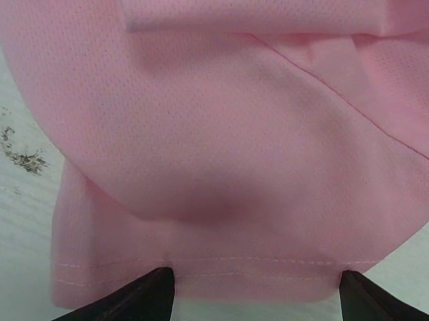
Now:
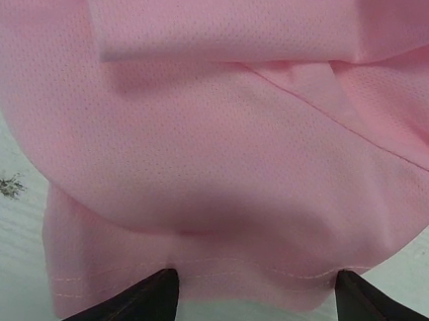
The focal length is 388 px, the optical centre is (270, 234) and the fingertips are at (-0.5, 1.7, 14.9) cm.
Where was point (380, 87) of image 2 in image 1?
[405, 62]
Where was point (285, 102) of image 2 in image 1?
[300, 82]
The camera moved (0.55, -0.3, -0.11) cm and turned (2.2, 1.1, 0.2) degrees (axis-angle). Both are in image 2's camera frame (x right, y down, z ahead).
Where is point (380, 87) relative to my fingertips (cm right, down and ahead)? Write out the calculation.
Same point in image 1: (405, 62)
Lens distortion: small, but the point shifts too little to triangulate reliably
Depth ~ 13.8 cm
Right of the camera = (x - centre x) * depth / focal length = (380 - 270) * 13.8 / 388 = 3.9 cm
Down from the camera = (y - centre y) * depth / focal length = (87 - 234) * 13.8 / 388 = -5.2 cm
From the fingertips = (right, down, depth) - fingertips = (3.9, -5.2, 13.8) - (-0.5, 1.7, 14.9) = (4.4, -6.9, -1.1) cm
Between the fingers? no
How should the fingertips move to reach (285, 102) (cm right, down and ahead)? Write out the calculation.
Same point in image 1: (300, 82)
Lens distortion: too large to triangulate
Depth ~ 13.2 cm
Right of the camera = (x - centre x) * depth / focal length = (285 - 270) * 13.2 / 388 = 0.5 cm
Down from the camera = (y - centre y) * depth / focal length = (102 - 234) * 13.2 / 388 = -4.5 cm
From the fingertips = (right, down, depth) - fingertips = (0.5, -4.5, 13.2) - (-0.5, 1.7, 14.9) = (1.0, -6.2, -1.7) cm
Between the fingers? no
